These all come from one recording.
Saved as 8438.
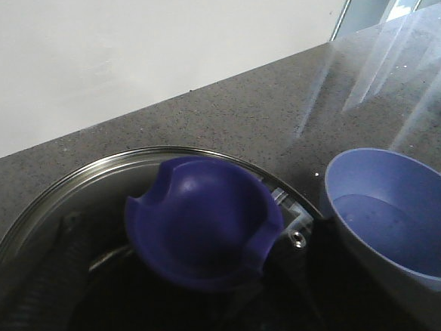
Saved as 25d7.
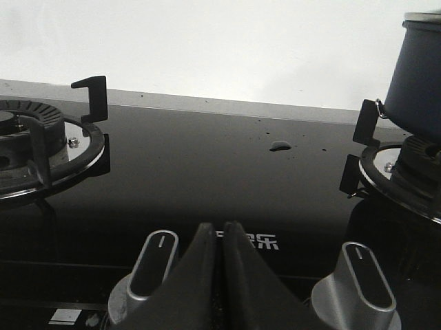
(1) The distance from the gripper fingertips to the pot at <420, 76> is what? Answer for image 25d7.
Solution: 0.241 metres
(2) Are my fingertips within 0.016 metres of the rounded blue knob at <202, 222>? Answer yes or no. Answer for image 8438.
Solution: no
